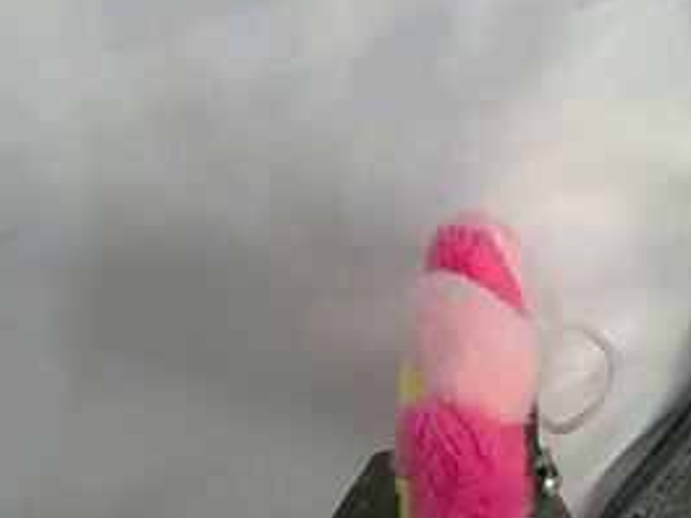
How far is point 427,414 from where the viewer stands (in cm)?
9.6

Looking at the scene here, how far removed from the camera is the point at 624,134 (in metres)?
0.156

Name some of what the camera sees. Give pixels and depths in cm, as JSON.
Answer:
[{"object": "pink-and-red flower brooch", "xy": [467, 425], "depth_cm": 9.4}, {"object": "shirt fabric", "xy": [116, 116], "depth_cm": 15.2}]

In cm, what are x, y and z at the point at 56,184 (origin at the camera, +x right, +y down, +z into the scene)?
(-3.9, -1.0, 14.8)

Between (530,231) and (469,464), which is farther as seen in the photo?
(530,231)

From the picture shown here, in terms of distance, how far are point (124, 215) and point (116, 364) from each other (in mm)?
21

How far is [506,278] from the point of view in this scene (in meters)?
0.104

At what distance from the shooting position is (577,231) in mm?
158

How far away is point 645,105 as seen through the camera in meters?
0.155

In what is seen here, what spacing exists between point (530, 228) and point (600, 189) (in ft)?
0.041

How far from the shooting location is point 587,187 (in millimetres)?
158

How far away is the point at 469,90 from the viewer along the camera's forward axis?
160 millimetres

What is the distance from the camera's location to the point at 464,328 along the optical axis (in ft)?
0.318

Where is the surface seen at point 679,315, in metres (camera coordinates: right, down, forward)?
(0.053, 0.009, 0.156)

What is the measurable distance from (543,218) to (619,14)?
3.3cm

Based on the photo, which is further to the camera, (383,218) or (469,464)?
(383,218)
